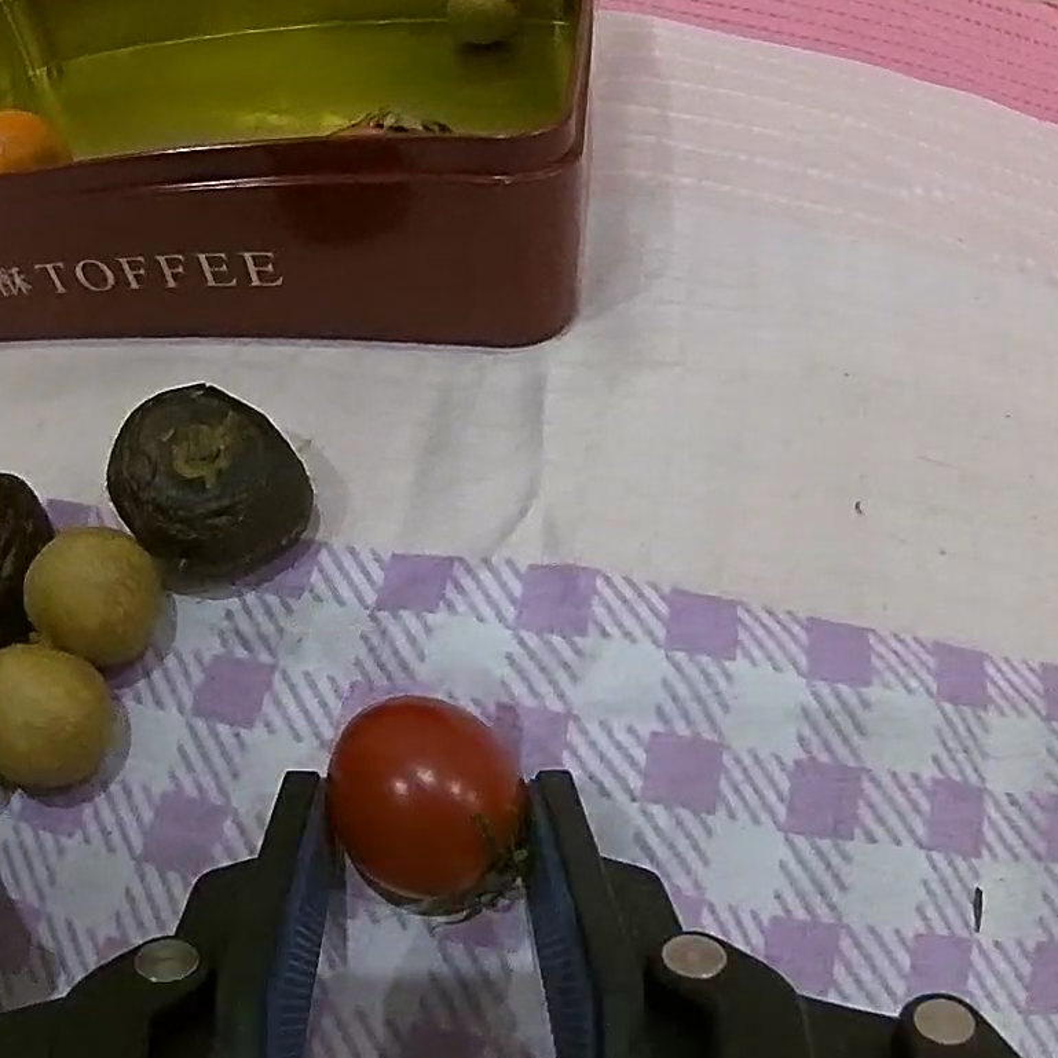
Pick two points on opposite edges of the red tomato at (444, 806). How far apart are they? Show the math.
True size ~ 2.7 cm
Edges: (326, 806), (526, 806)
Size in the image = 526 - 326 = 200 px
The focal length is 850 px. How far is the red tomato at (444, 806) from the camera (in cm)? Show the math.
Distance = focal length * true size / size in the image = 850 * 2.7 / 200 = 11.5 cm
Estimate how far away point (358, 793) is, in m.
0.110
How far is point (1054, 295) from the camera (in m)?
0.177
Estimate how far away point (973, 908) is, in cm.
11.1
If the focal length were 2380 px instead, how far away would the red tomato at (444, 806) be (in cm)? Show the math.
Distance = focal length * true size / size in the image = 2380 * 2.7 / 200 = 32.1 cm
